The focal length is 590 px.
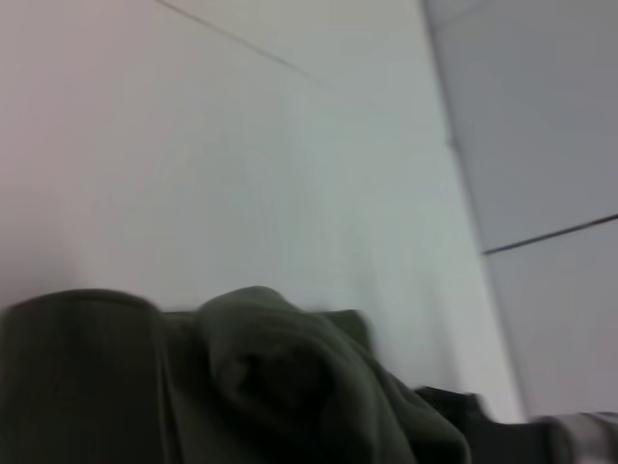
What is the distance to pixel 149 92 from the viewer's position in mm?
402

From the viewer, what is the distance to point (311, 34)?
633 millimetres

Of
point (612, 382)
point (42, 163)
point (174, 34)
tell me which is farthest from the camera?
point (612, 382)

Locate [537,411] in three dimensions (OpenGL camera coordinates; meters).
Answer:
(0.340, -0.253, -0.859)

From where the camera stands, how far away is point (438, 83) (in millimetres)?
952

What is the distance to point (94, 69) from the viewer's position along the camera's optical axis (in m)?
0.367

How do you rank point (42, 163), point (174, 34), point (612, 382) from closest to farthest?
point (42, 163) → point (174, 34) → point (612, 382)

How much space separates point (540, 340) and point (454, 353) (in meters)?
0.210

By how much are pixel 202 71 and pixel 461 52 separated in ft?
1.954

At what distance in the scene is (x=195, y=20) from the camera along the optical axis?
468 millimetres

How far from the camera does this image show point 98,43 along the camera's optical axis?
14.82 inches

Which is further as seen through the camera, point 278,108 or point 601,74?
point 601,74

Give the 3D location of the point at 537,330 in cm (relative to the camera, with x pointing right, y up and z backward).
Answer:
(34.0, -13.6, -85.8)

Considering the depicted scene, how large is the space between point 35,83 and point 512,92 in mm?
730

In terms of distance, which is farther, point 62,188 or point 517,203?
point 517,203

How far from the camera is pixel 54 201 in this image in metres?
0.318

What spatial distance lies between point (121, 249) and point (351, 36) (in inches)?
19.02

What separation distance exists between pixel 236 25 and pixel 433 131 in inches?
17.54

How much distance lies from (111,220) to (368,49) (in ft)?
1.671

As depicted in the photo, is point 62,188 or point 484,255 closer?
point 62,188

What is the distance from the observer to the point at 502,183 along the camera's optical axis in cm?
88.7

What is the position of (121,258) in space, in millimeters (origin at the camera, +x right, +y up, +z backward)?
(-105, -13, -344)

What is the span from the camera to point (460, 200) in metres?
0.897
